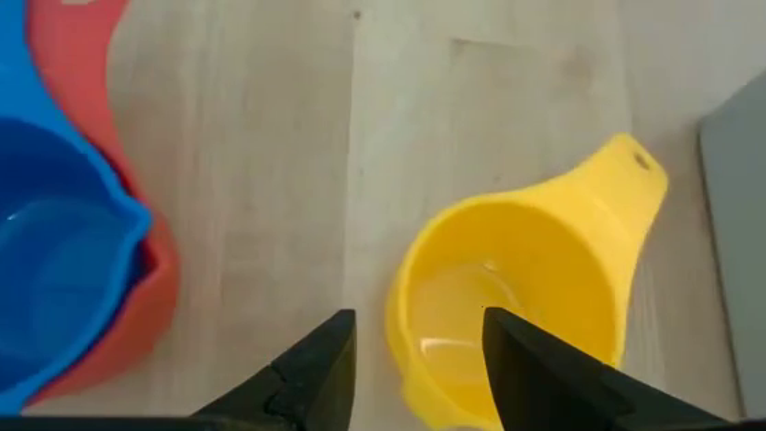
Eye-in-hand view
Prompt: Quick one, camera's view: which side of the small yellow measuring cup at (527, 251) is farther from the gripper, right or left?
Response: Right

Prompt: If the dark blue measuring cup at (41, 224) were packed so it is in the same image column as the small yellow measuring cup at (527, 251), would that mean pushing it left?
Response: No

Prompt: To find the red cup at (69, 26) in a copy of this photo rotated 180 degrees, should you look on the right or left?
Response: Right

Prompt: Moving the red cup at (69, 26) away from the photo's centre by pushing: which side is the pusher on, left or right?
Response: Right

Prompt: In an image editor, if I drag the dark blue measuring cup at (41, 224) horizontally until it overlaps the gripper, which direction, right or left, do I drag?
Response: Right

